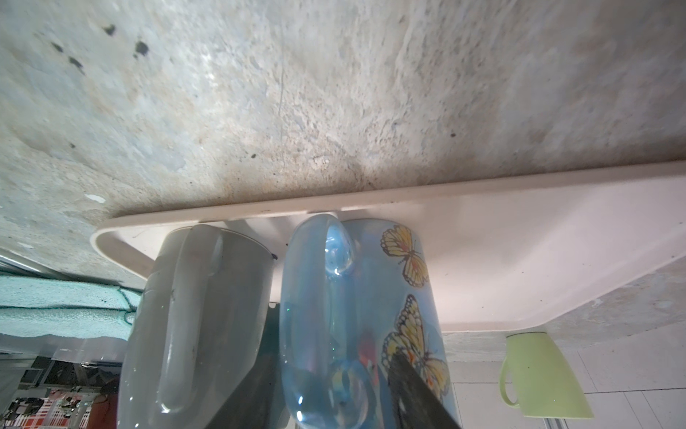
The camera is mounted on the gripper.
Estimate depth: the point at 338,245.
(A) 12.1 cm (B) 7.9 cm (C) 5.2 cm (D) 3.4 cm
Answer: A
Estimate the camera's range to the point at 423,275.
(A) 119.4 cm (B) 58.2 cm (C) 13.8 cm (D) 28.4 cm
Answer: C
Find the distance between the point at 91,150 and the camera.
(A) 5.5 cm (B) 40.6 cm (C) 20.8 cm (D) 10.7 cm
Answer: D
